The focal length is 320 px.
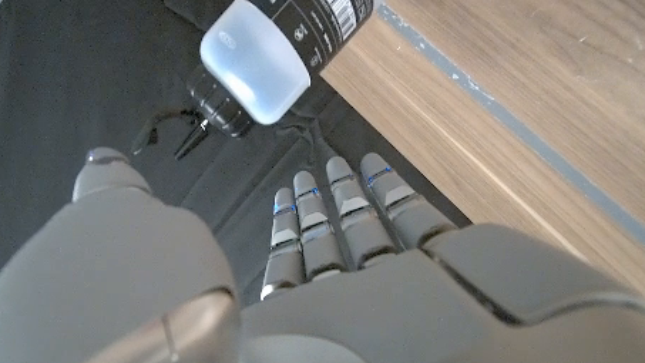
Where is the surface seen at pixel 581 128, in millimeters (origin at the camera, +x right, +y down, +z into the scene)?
(169, -31, 236)

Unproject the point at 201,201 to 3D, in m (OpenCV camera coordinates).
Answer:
(-0.227, 0.034, 0.565)

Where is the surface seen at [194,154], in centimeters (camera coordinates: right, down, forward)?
(-24.6, -4.7, 57.9)

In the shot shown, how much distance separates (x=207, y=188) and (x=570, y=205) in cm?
50.3

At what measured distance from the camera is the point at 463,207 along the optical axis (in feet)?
1.707

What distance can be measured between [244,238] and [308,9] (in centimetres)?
44.5

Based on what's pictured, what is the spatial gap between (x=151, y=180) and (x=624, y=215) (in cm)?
63.9

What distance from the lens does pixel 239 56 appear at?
16.0 centimetres

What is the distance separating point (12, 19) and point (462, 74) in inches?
38.48

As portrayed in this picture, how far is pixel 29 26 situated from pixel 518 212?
1.015m

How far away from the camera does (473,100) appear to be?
0.989 ft

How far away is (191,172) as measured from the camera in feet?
1.885

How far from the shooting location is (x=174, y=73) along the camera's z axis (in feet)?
1.991

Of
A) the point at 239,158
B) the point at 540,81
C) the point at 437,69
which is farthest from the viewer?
the point at 239,158

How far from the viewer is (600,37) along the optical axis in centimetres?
18.4

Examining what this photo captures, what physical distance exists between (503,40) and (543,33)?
0.027 meters

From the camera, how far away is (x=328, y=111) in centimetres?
56.4

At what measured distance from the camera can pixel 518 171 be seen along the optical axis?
330 mm

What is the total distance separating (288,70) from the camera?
0.550ft

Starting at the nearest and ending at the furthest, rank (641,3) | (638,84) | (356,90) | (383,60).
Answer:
1. (641,3)
2. (638,84)
3. (383,60)
4. (356,90)

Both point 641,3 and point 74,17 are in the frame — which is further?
point 74,17

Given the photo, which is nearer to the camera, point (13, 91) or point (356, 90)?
point (356, 90)

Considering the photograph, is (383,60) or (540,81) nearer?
(540,81)
